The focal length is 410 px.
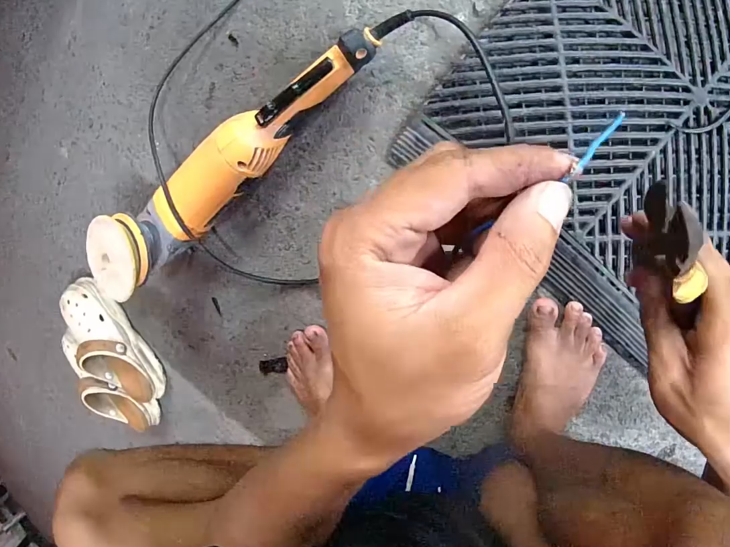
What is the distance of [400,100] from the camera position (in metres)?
0.392

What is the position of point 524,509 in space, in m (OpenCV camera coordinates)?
(0.110, 0.175, 0.251)

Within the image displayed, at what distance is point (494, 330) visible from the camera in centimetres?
11.6

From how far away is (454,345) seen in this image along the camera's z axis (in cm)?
11.6

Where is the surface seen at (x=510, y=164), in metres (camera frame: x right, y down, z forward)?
(0.041, -0.032, 0.111)

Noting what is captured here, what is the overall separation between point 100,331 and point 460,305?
26.88 inches

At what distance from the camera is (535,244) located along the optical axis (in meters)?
0.112

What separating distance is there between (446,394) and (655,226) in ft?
1.113

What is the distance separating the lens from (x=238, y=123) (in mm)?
393

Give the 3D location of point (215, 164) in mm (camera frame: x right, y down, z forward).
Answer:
(-158, -111, 400)

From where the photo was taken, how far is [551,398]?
38.7 centimetres

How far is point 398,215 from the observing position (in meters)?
0.117

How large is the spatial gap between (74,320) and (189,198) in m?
0.406

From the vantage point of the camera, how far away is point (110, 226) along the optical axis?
0.395 m

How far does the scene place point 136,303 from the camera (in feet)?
2.096
